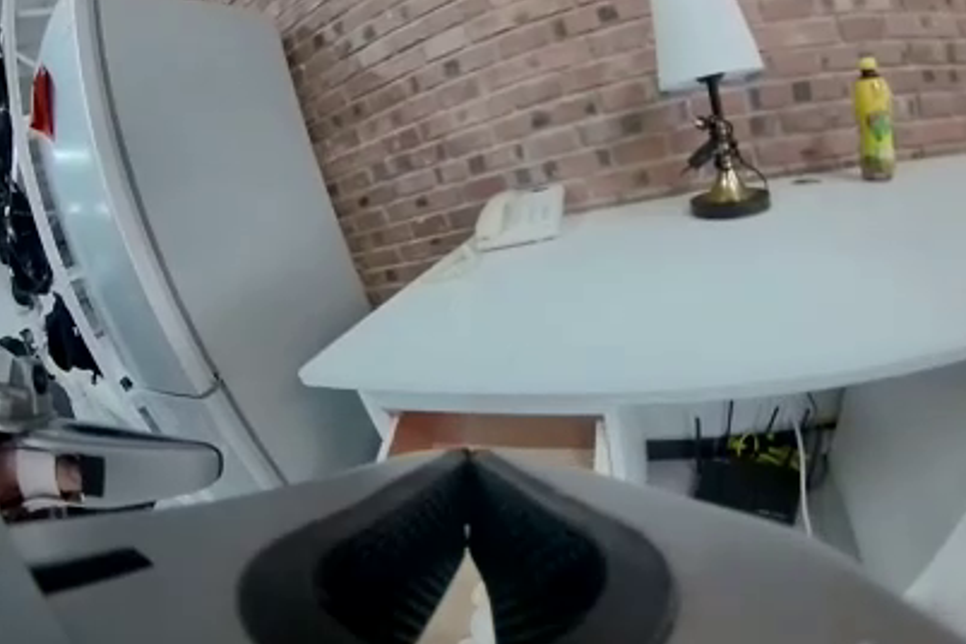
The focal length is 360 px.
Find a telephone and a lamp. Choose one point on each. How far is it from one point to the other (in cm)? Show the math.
Telephone: pixel (527, 215), depth ≈ 71.0 cm
Lamp: pixel (702, 37), depth ≈ 39.4 cm
Difference in the image plane ≈ 29.0 cm
Depth difference = 71.0 - 39.4 = 31.6 cm
Total distance = √(difference in the image plane² + depth difference²) = √(29.0² + 31.6²) = 42.9 cm
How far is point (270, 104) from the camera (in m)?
0.793
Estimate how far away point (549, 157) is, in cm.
78.9
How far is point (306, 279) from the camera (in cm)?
85.2
